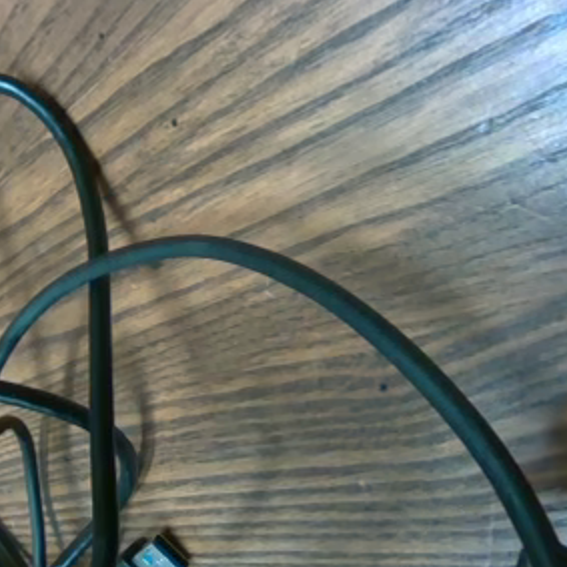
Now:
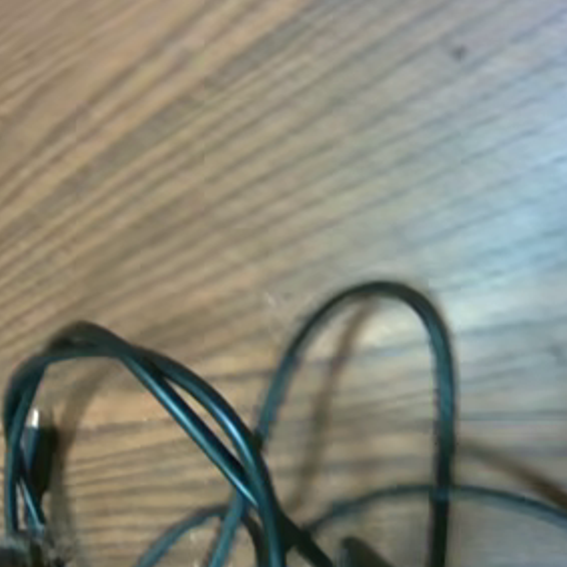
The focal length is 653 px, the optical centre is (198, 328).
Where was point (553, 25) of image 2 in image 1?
out of view
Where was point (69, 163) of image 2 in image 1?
out of view
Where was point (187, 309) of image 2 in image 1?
out of view
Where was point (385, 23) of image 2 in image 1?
out of view
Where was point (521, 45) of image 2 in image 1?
out of view
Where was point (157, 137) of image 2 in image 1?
out of view
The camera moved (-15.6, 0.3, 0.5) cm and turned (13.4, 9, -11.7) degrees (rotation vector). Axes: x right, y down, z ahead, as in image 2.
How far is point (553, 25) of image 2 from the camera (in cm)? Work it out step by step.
In image 1: out of view, so can't triangulate
Estimated depth ≈ 15.8 cm
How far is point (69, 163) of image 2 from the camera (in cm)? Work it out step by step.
In image 1: out of view, so can't triangulate
Estimated depth ≈ 24.1 cm
